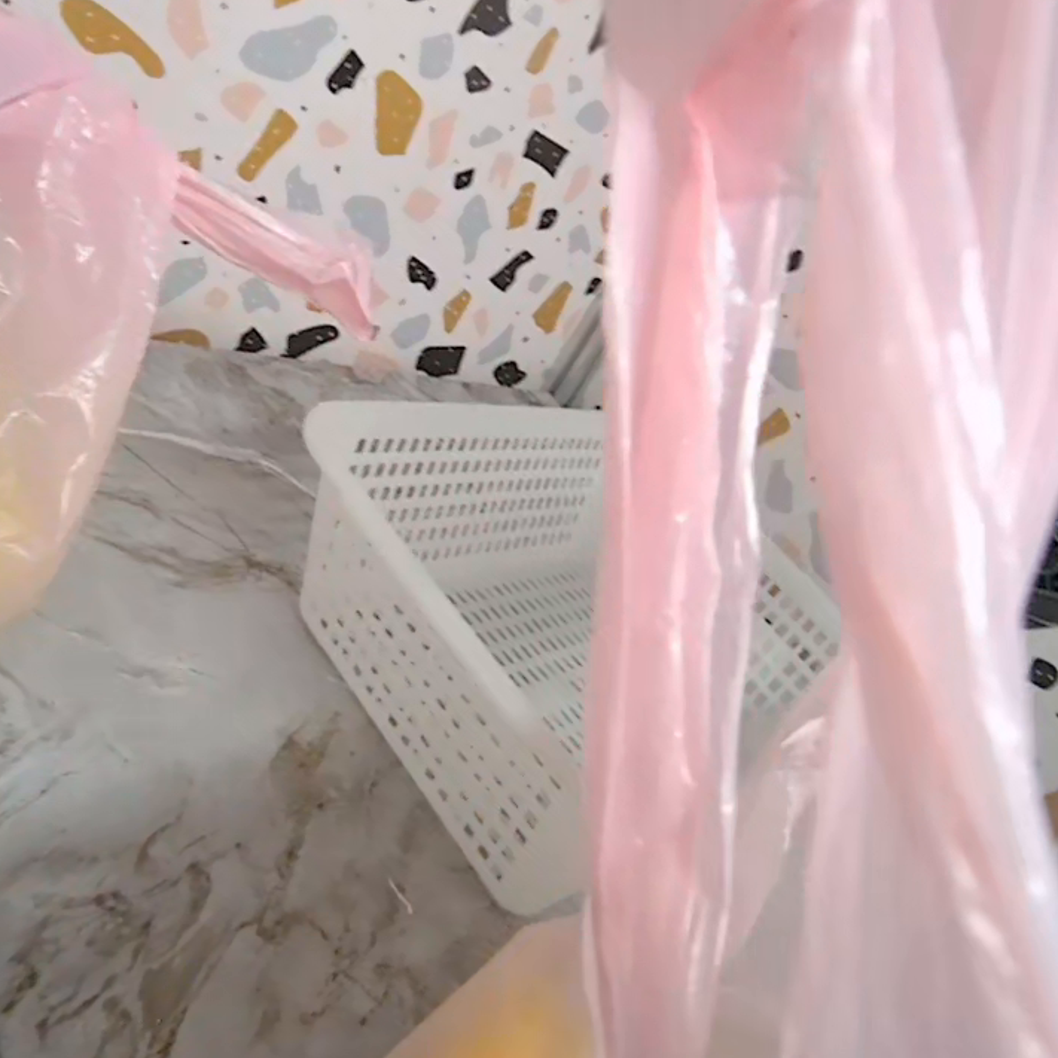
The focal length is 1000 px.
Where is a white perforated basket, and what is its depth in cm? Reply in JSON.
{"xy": [454, 518], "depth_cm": 61.0}
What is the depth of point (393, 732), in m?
0.483
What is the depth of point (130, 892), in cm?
36.8
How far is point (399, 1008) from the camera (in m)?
0.395
